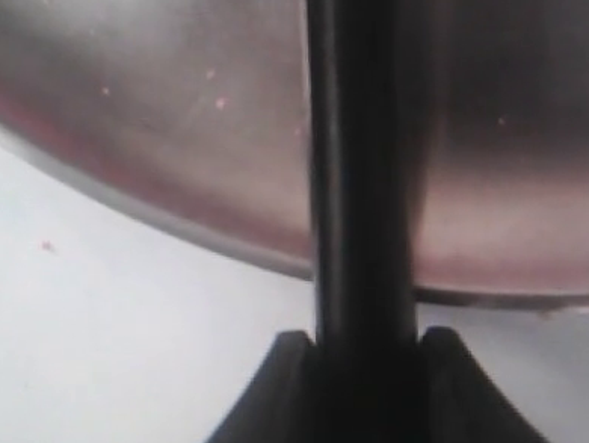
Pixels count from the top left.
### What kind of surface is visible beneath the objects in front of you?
A plain white surface

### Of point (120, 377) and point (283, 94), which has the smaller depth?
point (283, 94)

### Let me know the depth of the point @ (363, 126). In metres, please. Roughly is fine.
0.10

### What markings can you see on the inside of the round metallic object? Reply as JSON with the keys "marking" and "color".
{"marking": "small scattered specks", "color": "pink"}

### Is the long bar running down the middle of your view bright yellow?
No, the long bar in the middle of the view is black.

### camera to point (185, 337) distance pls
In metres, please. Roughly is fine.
0.14

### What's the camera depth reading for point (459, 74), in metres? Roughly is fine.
0.10

